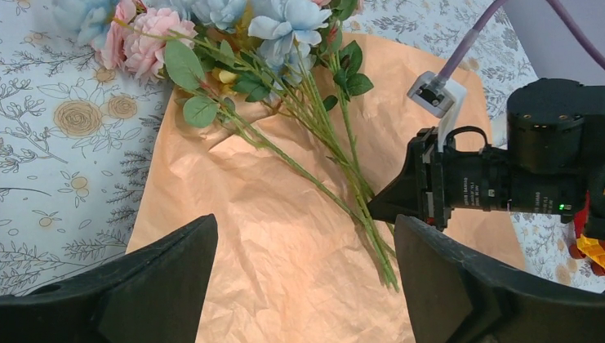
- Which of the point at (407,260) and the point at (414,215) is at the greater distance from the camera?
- It would be the point at (414,215).
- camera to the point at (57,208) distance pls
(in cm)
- Roughly 31.1 centimetres from the viewpoint.
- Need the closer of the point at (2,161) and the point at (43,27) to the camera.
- The point at (2,161), by the look of it.
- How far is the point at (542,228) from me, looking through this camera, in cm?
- Estimated at 59.5 centimetres.
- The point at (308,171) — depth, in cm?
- 42.9 centimetres, roughly.
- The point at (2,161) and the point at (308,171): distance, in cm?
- About 29.3 centimetres, straight-line.
